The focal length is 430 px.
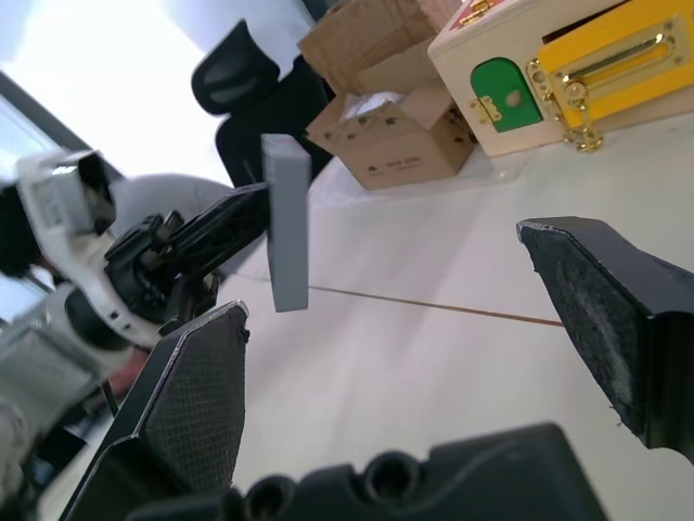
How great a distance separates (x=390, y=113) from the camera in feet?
1.486

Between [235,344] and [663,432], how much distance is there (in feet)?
0.261

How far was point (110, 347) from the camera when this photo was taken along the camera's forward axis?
25.2cm

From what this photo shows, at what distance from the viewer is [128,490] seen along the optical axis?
61 mm

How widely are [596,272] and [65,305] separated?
0.270 meters

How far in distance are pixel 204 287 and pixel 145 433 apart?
0.601 feet

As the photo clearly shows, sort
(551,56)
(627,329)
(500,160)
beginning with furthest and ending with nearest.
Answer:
(500,160), (551,56), (627,329)

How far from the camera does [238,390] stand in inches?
3.54

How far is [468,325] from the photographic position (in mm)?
303

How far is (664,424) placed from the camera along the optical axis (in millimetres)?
64

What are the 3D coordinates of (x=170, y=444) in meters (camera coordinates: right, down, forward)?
(-0.028, 0.029, 0.066)

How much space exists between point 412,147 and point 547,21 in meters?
0.180

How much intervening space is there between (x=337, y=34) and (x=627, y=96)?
0.341m

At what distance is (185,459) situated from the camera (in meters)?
0.068

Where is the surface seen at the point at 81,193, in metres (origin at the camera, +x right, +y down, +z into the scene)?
(-0.135, -0.032, 0.213)

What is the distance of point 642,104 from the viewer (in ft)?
1.043

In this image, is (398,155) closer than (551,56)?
No

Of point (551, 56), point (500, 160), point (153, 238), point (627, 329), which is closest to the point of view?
point (627, 329)

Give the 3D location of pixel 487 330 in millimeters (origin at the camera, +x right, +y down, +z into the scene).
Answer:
(93, 50, 290)

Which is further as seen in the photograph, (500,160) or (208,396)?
(500,160)

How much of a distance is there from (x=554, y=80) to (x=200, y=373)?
347 mm

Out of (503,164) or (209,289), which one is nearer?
(209,289)

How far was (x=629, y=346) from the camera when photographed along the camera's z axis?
6.4cm
